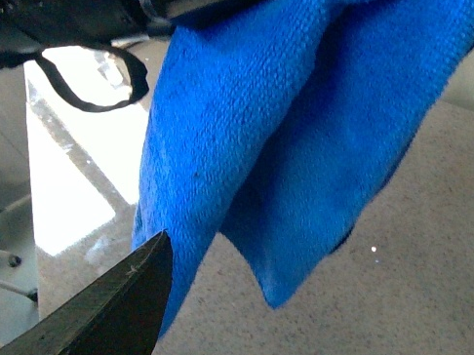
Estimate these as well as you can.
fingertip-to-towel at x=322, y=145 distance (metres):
0.052
